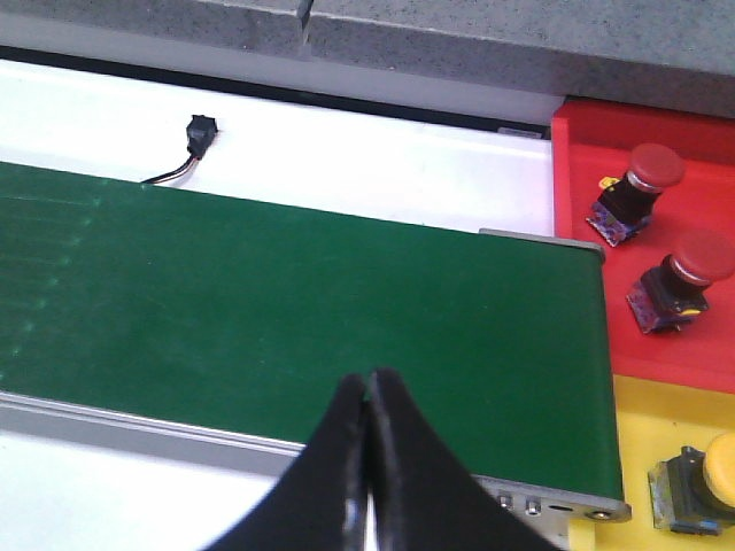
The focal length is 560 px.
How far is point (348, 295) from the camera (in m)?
0.328
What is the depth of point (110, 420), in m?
0.290
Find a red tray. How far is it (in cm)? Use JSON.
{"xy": [595, 134], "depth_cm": 49.0}
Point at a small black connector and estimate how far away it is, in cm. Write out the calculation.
Position in the image: (202, 131)
Edges: (190, 152), (208, 117)
Size in pixels = sqrt((208 - 190)**2 + (152 - 117)**2) = 39 px
True size ~ 3.5 cm
Depth = focal length * true size / size in pixels = 560 * 3.5 / 39 = 50.3 cm
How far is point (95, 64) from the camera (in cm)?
54.0
